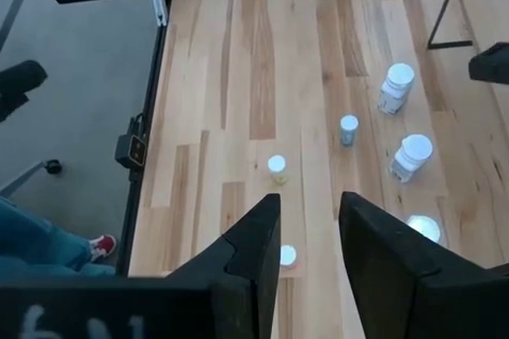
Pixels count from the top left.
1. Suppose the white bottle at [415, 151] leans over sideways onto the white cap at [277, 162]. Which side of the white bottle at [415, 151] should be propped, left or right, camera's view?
left
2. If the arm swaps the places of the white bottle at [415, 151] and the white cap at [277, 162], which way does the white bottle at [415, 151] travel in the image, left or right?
left
